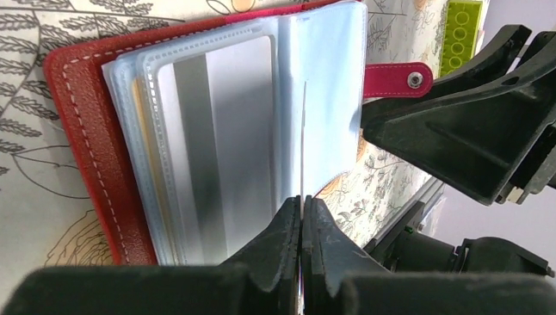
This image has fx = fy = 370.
Depth reading at point column 62, row 139?
About 3.8 in.

I'd like the distance from the camera to point column 549, row 299.
Roughly 1.2 in.

How big is the depth gap between point column 524, row 107 and point column 220, row 243?
Just about 1.7 in.

Estimate how far from the lens point column 84, row 167 is.
3.8 in from the camera.

Is point column 163, row 215 or is point column 454, row 181 the farther one from the camera?
Point column 454, row 181 is farther.

Based on this photo, what's the distance between point column 84, row 167 and point column 62, row 139?
It's about 0.3 in.

Please estimate how far point column 549, row 299 lies from point column 163, row 215.
Somewhere around 4.0 in.

